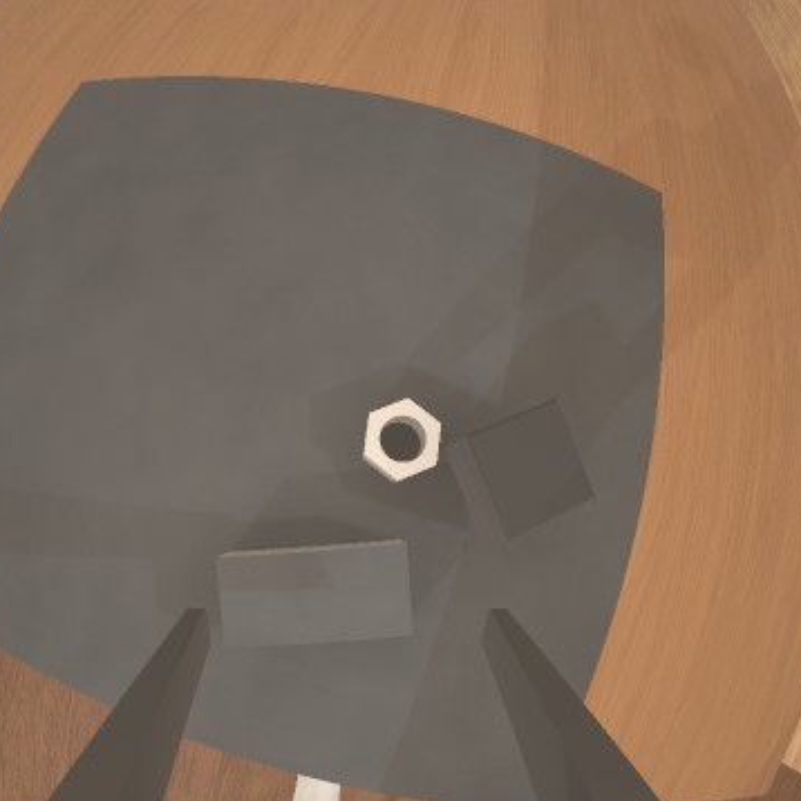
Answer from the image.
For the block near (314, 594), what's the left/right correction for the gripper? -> left by 1.3 cm
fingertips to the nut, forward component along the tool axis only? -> 7.4 cm
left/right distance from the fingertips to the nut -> right by 3.1 cm
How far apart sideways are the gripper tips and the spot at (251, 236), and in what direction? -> left by 4.9 cm
